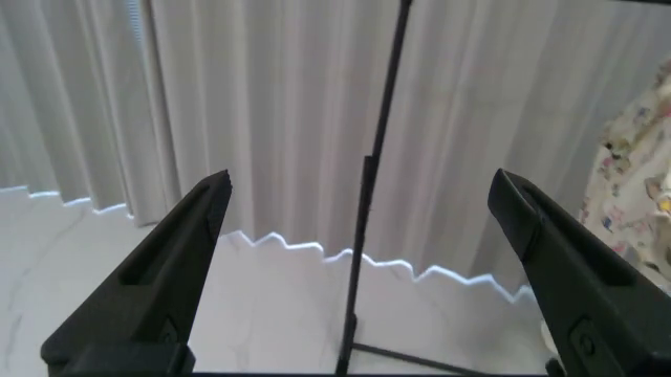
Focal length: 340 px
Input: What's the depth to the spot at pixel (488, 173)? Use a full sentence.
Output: In camera coordinates, the spot at pixel (488, 173) has a depth of 4.4 feet.
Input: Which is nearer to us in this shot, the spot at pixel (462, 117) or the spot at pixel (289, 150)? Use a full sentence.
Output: Between the spot at pixel (462, 117) and the spot at pixel (289, 150), the one that comes first in depth is the spot at pixel (462, 117).
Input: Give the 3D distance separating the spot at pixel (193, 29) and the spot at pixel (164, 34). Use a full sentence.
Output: Measured in 3D, the distance from the spot at pixel (193, 29) to the spot at pixel (164, 34) is 0.4 feet.
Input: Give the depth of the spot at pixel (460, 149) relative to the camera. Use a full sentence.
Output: Along the camera's viewing axis, the spot at pixel (460, 149) is 4.4 feet out.
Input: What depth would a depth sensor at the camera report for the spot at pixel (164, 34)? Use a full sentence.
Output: Looking through the camera, the spot at pixel (164, 34) is about 4.2 feet away.
